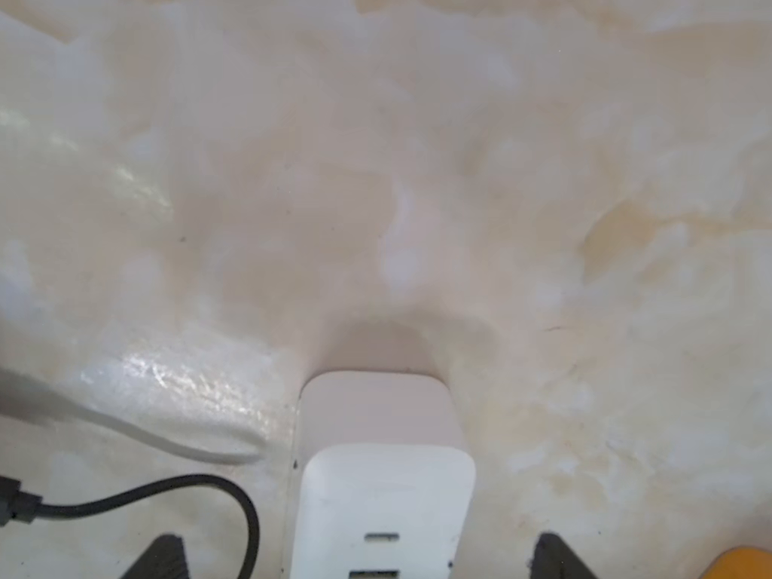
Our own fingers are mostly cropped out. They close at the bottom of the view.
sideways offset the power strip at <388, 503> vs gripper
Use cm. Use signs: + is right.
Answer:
0.6
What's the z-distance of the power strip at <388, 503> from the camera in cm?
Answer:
10.9
